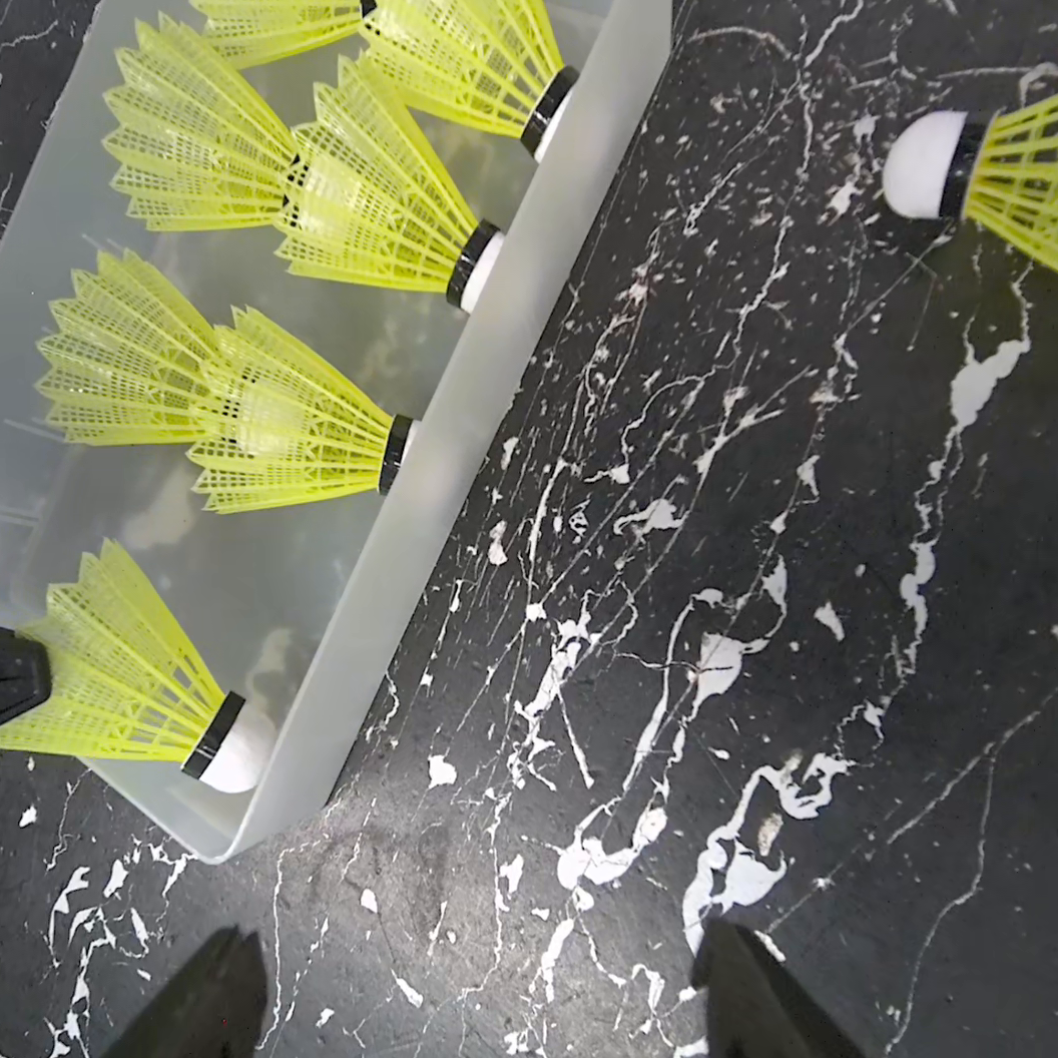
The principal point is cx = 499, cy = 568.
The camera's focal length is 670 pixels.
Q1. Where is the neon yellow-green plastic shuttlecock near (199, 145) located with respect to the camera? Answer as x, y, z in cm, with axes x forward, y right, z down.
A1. 22.0, -9.2, -13.2

